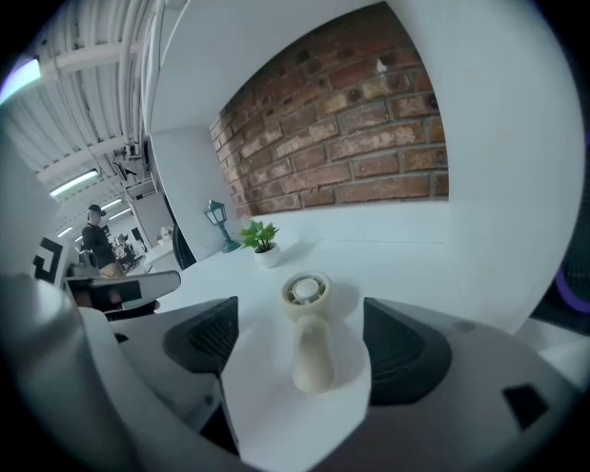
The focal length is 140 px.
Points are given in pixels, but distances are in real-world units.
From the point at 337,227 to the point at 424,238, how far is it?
7.65 inches

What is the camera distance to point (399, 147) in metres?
0.251

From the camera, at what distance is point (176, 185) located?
1.383ft

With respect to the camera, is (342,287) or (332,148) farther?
(332,148)

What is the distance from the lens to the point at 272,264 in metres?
0.326

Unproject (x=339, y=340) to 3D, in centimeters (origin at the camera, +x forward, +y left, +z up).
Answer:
(14.2, -5.1, -12.1)

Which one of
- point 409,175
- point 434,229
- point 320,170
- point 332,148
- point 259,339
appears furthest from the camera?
point 320,170

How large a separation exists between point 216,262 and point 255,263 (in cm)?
18.3

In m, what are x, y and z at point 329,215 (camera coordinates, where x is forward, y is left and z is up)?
(0.346, -0.084, 0.050)

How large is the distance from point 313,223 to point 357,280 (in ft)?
0.672

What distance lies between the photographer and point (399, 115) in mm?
215

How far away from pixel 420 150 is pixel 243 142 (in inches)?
23.15

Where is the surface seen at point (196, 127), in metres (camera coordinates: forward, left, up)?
(0.439, 0.404, 0.442)

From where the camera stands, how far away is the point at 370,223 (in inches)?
11.48

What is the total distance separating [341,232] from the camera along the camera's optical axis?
1.136ft

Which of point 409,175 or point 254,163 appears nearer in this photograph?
point 409,175

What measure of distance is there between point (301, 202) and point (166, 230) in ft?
7.333

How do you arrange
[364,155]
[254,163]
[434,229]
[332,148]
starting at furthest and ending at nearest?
[254,163] → [332,148] → [364,155] → [434,229]

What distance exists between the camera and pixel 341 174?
1.192 ft

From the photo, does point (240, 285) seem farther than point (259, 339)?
Yes

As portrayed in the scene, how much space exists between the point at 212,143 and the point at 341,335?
0.744 metres

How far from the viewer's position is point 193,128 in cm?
43.0

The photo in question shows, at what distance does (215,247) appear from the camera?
1.805 ft
